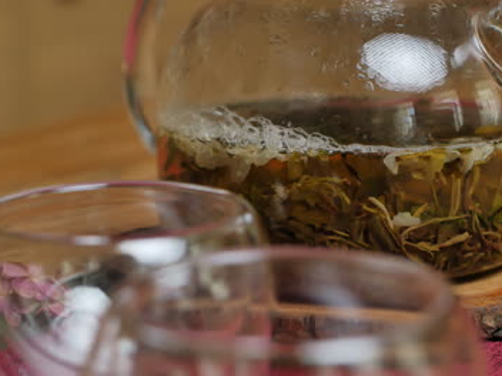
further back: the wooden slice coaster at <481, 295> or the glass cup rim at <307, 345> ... the wooden slice coaster
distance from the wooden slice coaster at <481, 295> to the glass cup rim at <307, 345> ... 0.177 m
